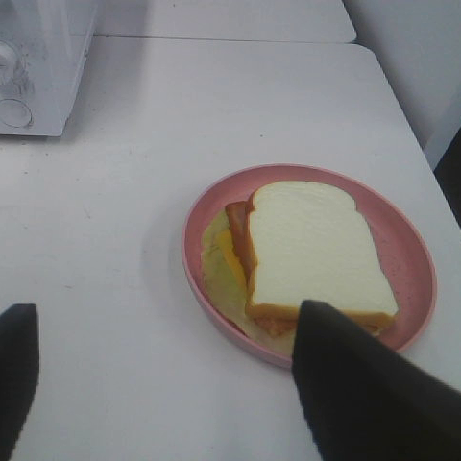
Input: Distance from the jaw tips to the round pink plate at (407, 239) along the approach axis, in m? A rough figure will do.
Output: 0.28 metres.
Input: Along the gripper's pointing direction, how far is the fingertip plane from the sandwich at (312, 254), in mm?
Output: 240 millimetres.
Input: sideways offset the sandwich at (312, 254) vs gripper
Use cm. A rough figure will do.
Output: Right 12 centimetres.
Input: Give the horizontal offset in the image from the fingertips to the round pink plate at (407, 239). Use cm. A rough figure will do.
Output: Right 22 centimetres.
